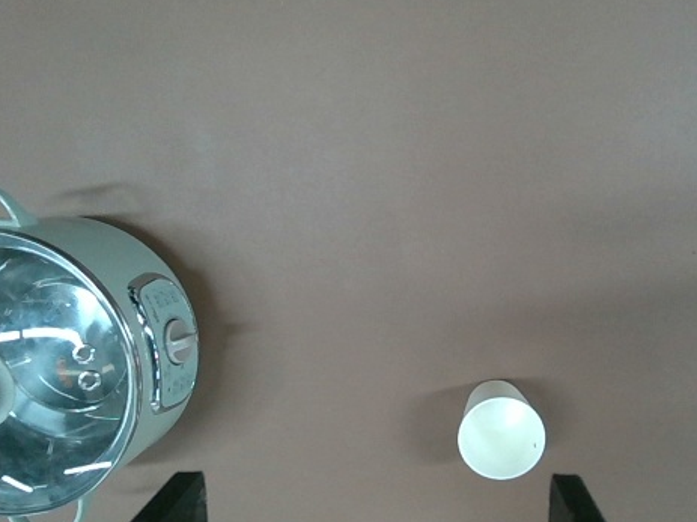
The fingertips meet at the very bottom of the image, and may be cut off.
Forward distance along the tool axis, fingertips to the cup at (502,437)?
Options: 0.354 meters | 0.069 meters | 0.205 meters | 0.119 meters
0.354 meters
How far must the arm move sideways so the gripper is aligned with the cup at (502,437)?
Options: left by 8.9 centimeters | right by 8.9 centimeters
right by 8.9 centimeters
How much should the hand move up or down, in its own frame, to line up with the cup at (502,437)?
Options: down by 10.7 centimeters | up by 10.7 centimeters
down by 10.7 centimeters
